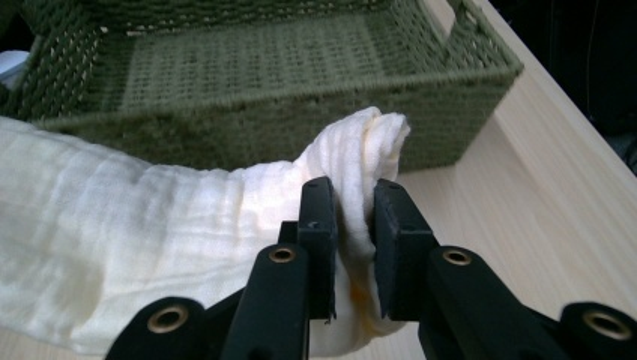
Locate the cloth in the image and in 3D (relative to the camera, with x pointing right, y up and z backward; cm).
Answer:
(135,225), at (-5.1, -1.3, -9.0)

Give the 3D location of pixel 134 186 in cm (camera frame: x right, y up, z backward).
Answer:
(-5.5, -0.2, -9.7)

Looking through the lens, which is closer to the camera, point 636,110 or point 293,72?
point 293,72

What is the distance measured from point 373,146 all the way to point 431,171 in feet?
0.788

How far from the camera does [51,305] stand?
83 mm

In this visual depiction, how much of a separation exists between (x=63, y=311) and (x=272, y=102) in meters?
0.151

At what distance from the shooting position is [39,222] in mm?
89

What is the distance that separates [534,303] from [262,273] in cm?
27.0

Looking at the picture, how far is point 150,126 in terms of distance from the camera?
0.662 feet

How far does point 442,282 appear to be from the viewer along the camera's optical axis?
6.0 cm

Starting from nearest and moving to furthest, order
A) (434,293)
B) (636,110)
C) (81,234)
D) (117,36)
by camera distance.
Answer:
1. (434,293)
2. (81,234)
3. (117,36)
4. (636,110)

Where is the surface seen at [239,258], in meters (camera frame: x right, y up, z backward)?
(-0.021, -0.021, -0.089)

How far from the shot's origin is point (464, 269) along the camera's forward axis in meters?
0.063

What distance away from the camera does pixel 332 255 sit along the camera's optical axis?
71 millimetres

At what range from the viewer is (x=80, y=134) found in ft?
0.643

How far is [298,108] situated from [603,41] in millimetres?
1337

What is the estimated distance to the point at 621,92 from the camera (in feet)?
3.474

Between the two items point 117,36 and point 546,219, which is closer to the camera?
point 546,219
